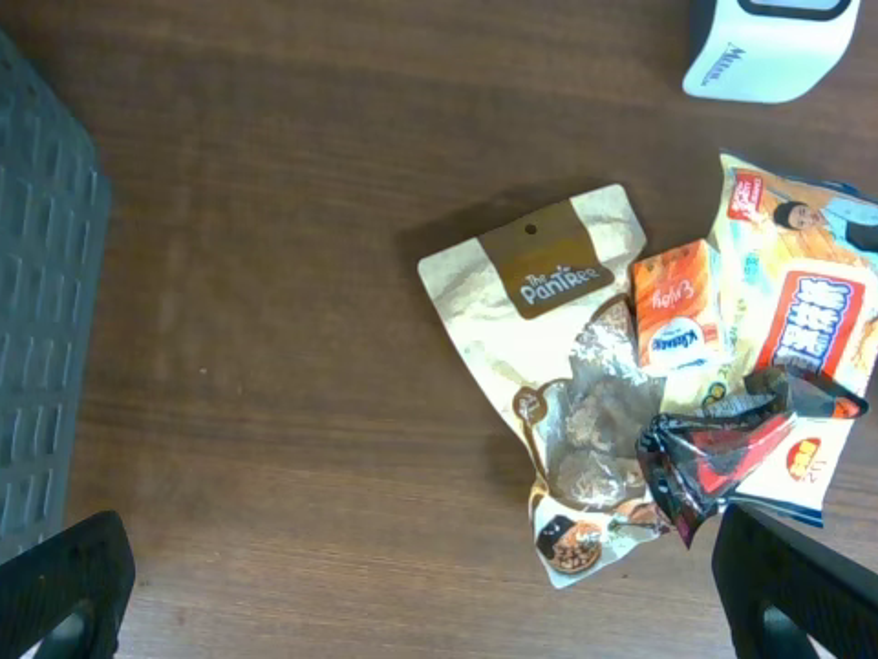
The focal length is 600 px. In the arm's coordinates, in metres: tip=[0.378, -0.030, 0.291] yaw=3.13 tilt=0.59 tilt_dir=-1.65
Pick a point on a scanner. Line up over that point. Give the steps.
Scanner: at (765, 44)
Going straight down, the gripper lands at: (406, 439)
Offset right in the picture ≈ 0.223 m
Offset up in the picture ≈ 0.249 m
Picture right, in the arm's axes = (cos(yaw), sin(yaw)) = (cos(3.13), sin(3.13)) = (-1.000, 0.012)
Picture up, in the arm's axes = (-sin(yaw), cos(yaw)) = (-0.012, -1.000)
Move = offset right × picture right + offset up × picture up = 0.223 × (-1.000, 0.012) + 0.249 × (-0.012, -1.000) = (-0.226, -0.246) m
New position = tip + move = (0.378, -0.030) + (-0.226, -0.246) = (0.152, -0.276) m
Length of the move = √((-0.226)² + (-0.246)²) = 0.334 m
Lined up before the move (within 0.02 m)? 0.334 ≥ 0.02, so no
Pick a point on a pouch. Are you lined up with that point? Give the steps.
Pouch: at (546, 313)
Going straight down, the gripper lands at: (406, 439)
Offset right in the picture ≈ 0.084 m
Offset up in the picture ≈ 0.078 m
Picture right, in the arm's axes = (cos(yaw), sin(yaw)) = (cos(3.13), sin(3.13)) = (-1.000, 0.012)
Picture up, in the arm's axes = (-sin(yaw), cos(yaw)) = (-0.012, -1.000)
Move = offset right × picture right + offset up × picture up = 0.084 × (-1.000, 0.012) + 0.078 × (-0.012, -1.000) = (-0.085, -0.077) m
New position = tip + move = (0.378, -0.030) + (-0.085, -0.077) = (0.293, -0.107) m
Length of the move = √((-0.085)² + (-0.077)²) = 0.115 m
Lined up (within 0.02 m)? 0.115 ≥ 0.02, so no
